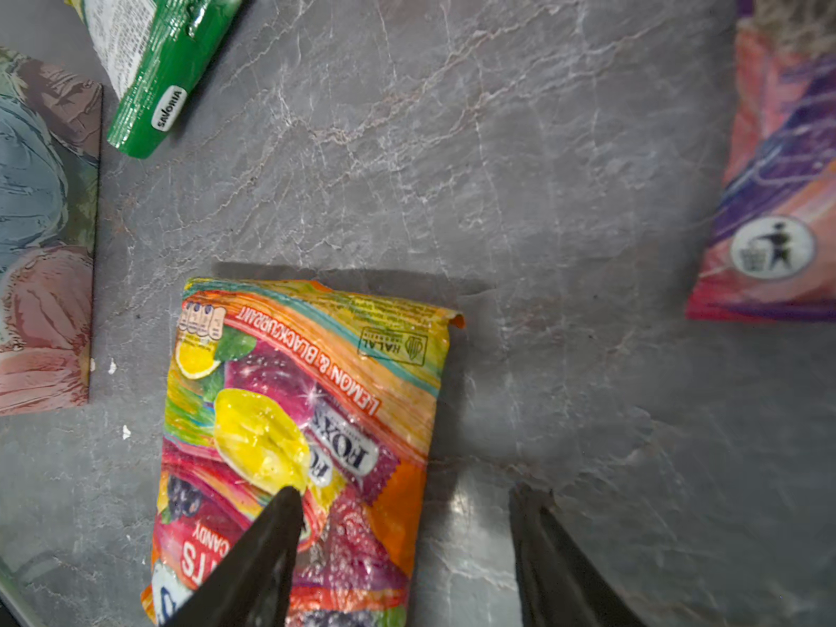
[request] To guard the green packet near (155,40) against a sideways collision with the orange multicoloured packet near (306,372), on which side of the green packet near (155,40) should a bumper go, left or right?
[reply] right
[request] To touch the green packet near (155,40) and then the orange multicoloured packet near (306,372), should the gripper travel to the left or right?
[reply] right
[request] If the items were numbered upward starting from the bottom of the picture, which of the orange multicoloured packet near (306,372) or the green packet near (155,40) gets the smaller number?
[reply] the orange multicoloured packet
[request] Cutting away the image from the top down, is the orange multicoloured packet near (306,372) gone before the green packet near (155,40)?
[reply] no
